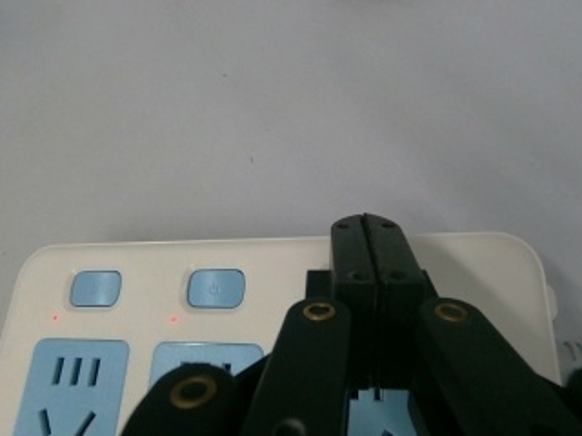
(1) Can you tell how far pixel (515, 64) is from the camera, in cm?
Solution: 14.6cm
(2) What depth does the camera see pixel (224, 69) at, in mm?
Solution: 185mm
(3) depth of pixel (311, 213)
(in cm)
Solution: 15.0cm
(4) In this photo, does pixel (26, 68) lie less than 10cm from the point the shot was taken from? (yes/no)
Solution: No
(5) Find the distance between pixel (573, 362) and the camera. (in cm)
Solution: 9.8cm
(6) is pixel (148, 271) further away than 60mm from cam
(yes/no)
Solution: Yes
